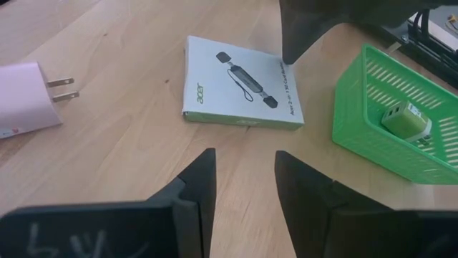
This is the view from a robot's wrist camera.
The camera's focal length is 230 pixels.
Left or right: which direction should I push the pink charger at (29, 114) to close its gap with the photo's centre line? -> Right
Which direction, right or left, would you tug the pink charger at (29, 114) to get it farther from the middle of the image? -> Left
